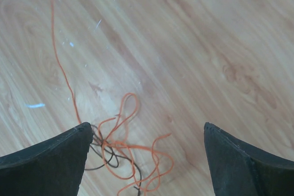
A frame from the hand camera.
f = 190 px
How much farther forward along the approach axis is the knot at column 104, row 143 than the fingertips?
1) 1.9 inches
2) 3.9 inches
3) 2.7 inches
4) 1.3 inches
1

L/R offset to the knot at column 104, row 143 from the tips?
1) right by 2.5 inches
2) left by 2.5 inches
2

